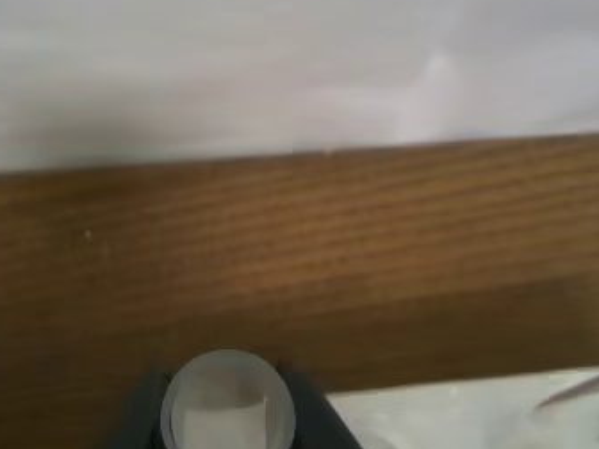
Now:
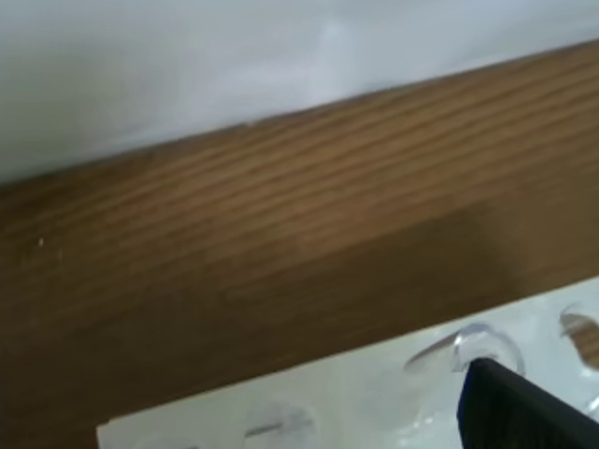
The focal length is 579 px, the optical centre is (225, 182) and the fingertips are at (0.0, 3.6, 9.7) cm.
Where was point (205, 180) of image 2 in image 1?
[274, 201]
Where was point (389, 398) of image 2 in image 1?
[508, 447]
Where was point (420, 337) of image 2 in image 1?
[554, 379]
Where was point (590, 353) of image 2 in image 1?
out of view
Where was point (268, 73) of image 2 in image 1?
[356, 99]
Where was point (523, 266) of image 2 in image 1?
out of view
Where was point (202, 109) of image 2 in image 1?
[279, 128]
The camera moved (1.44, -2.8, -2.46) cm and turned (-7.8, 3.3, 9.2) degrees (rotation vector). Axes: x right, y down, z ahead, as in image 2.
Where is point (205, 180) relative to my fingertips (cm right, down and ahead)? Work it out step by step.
In image 1: (274, 201)
Lens distortion: small
With the camera's turn undone = (274, 201) rotated by (7.8, -3.3, -9.2) degrees = (237, 117)
Parallax in y = 117 - 180 = -63 px
Pixels from centre = 117 - 182 = -65 px
Depth = (focal length * move down - pixels from centre * move ahead) / parallax = (579 * (-2.8) - (-65) * (-2.46)) / (-63) = (-1621.2 - 159.9) / (-63) = -1781.1 / (-63) = 28.3 cm
Right of the camera = (x - centre x) * depth / focal length = (205 - 225) * 28.3 / 579 = -1.0 cm
Down from the camera = (y - centre y) * depth / focal length = (180 - 182) * 28.3 / 579 = -0.1 cm
From the fingertips = (right, down, depth) - fingertips = (-1.0, -0.1, 28.3) - (0.0, 3.6, 9.7) = (-1.0, -3.7, 18.6) cm
Would closing now pinch that exact spot? no
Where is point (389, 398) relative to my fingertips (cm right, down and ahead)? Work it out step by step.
In image 1: (508, 447)
Lens distortion: small
With the camera's turn undone = (508, 447) rotated by (7.8, -3.3, -9.2) degrees = (486, 310)
Parallax in x = 486 - 389 = 97 px
Pixels from centre = 486 - 225 = 261 px
Depth = (focal length * move right - pixels from centre * move ahead) / parallax = (579 * 1.44 - 261 * (-2.46)) / 97 = (833.76 - (-642.06)) / 97 = 1475.82 / 97 = 15.2 cm
Right of the camera = (x - centre x) * depth / focal length = (389 - 225) * 15.2 / 579 = 4.3 cm
Down from the camera = (y - centre y) * depth / focal length = (398 - 182) * 15.2 / 579 = 5.7 cm
From the fingertips = (right, down, depth) - fingertips = (4.3, 5.7, 15.2) - (0.0, 3.6, 9.7) = (4.3, 2.1, 5.5) cm
Would closing now pinch that exact spot? no
